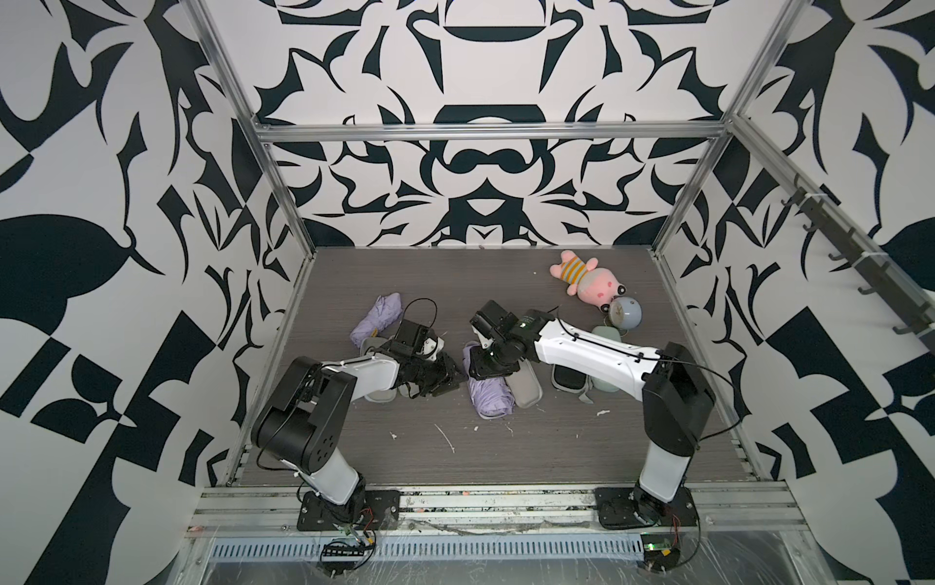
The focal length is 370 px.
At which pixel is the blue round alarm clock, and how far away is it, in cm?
(625, 313), 97.4 cm
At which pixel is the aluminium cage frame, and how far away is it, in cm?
(783, 507), 76.8 cm
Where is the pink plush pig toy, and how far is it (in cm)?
(596, 286), 104.9 cm
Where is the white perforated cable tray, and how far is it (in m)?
(540, 549), 0.714 m
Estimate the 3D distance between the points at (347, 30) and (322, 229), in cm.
60.0
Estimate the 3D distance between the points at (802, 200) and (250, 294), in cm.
124.2
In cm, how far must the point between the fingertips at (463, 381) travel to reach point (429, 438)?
14.9
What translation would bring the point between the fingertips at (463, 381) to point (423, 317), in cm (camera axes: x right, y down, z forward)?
-9.3, -16.0, -4.9
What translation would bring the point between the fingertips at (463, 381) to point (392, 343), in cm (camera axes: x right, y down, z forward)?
-14.6, -11.4, -13.6
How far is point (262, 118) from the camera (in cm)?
93.5
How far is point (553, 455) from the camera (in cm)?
82.3
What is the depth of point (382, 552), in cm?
71.0
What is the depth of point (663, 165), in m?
1.043
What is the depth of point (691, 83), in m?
0.874
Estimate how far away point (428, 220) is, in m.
1.186
